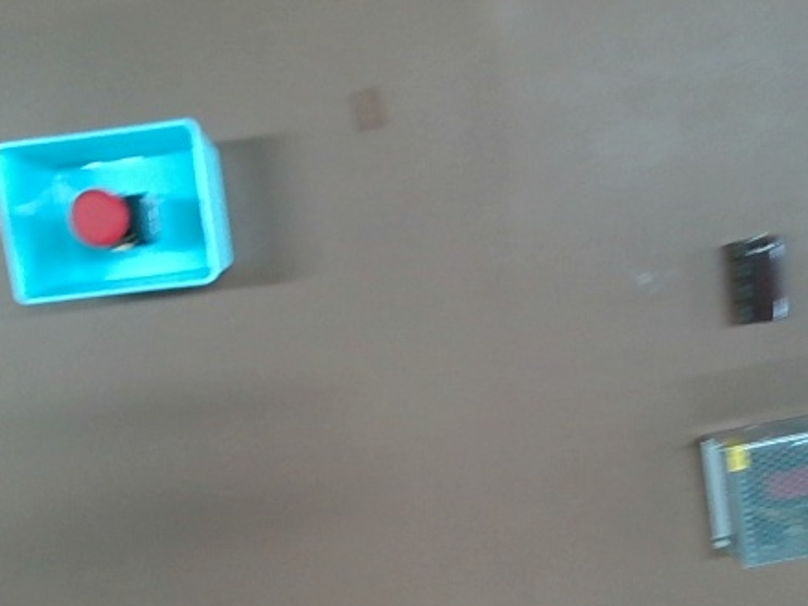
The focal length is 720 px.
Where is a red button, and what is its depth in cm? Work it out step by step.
Position in the image: (98, 210)
Edge pixels: (72, 218), (129, 218)
Size in pixels = 129 - 72 = 57 px
True size ≈ 3.8 cm
Depth = focal length · true size / size in pixels = 720 · 3.8 / 57 = 48.0 cm
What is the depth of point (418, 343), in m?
0.562
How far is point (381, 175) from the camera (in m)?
0.540
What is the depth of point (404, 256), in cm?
55.0
